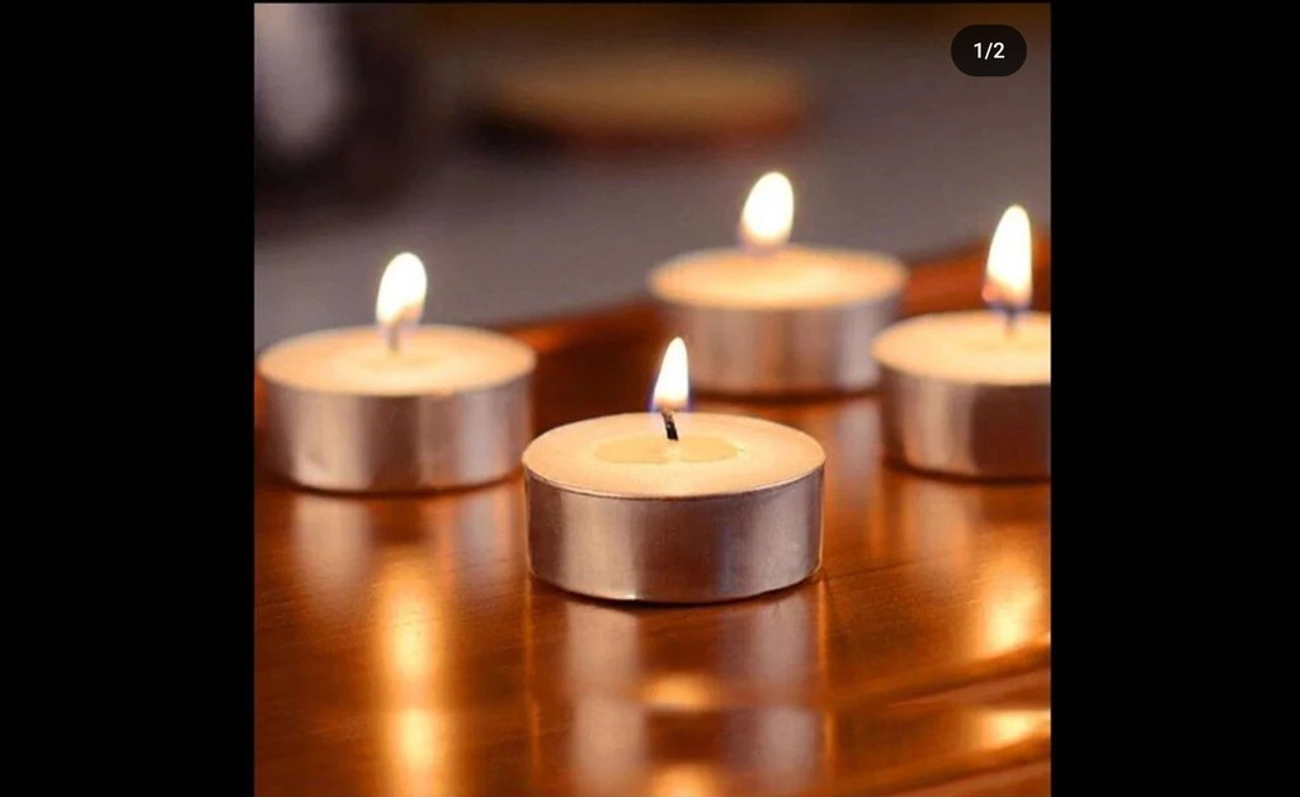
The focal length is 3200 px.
Sanity check: how long is the candle rim located at 692,495 really? Report lengths in millimeters. Return JSON.
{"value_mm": 39}
The aluminum candle holder located at 674,501 — how wide is it in reality? Report lengths in millimeters. Return JSON.
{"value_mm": 37}
What depth would a depth sensor at the camera report for the aluminum candle holder located at 674,501? Report lengths in millimeters. Return JSON.
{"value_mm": 398}
